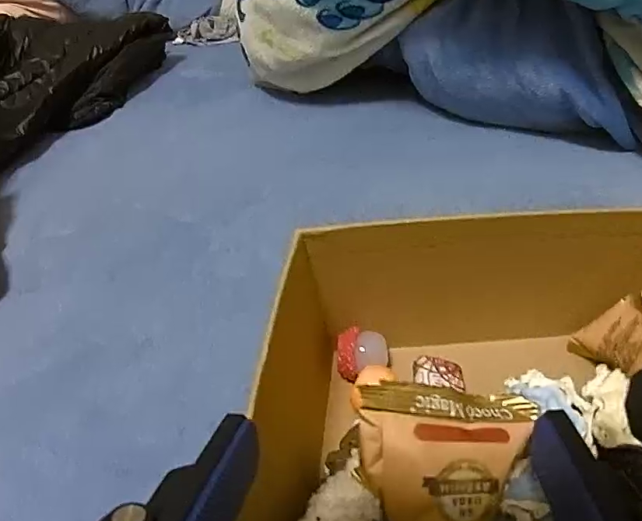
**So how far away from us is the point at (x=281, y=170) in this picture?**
around 41.1 centimeters

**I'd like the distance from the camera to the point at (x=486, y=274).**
around 20.3 centimeters

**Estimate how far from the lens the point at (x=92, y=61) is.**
around 63.0 centimeters

